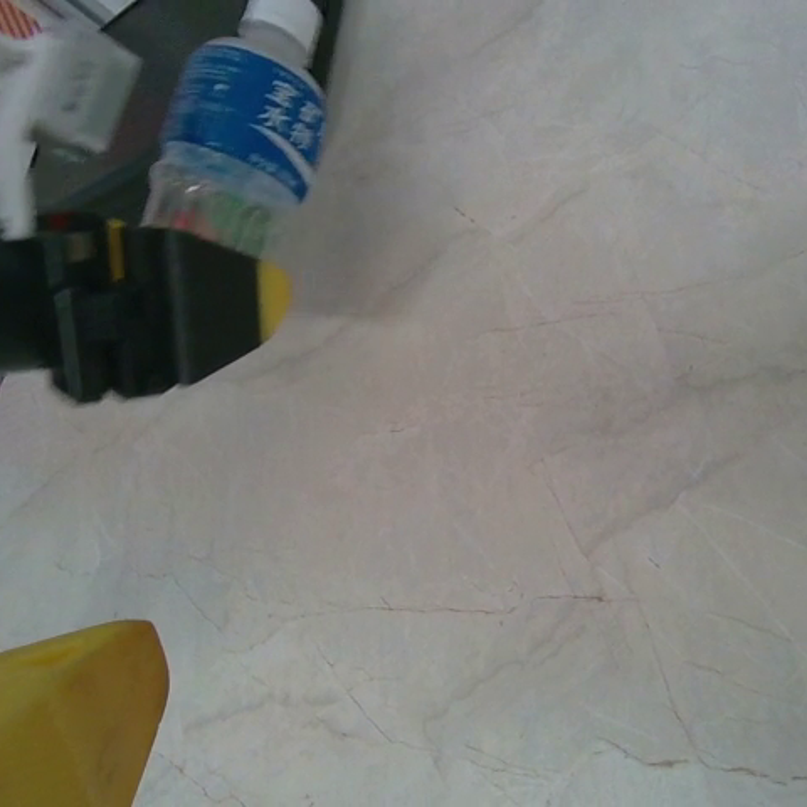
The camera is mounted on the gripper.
From the jaws, how far left or right is the bottle near (242, 133)? From here, 10.3 cm left.
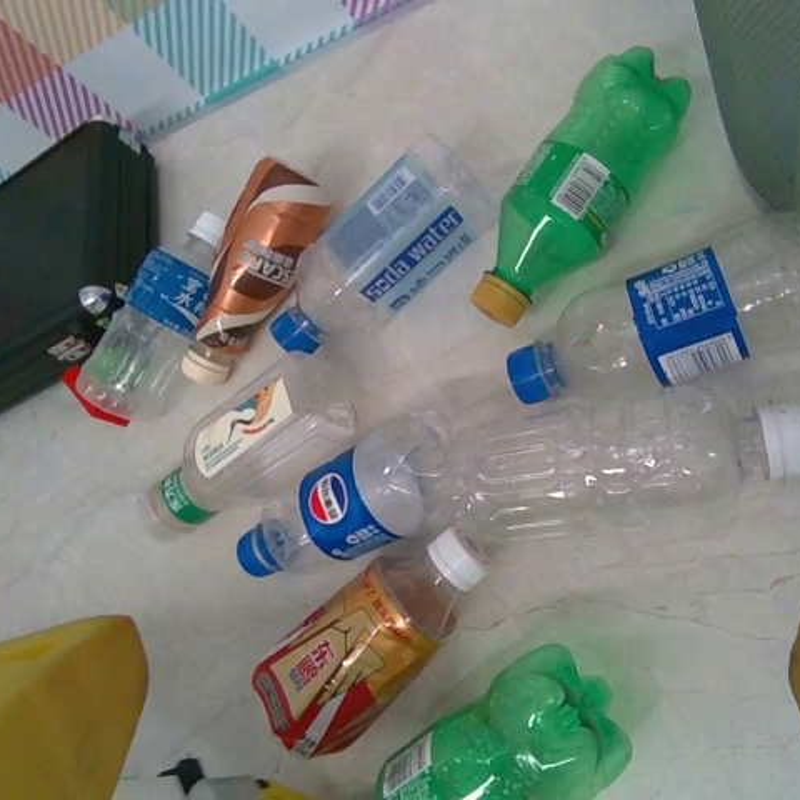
From the jaws, how far left or right is the green bottle near (560, 209)? From here, 5.1 cm right.
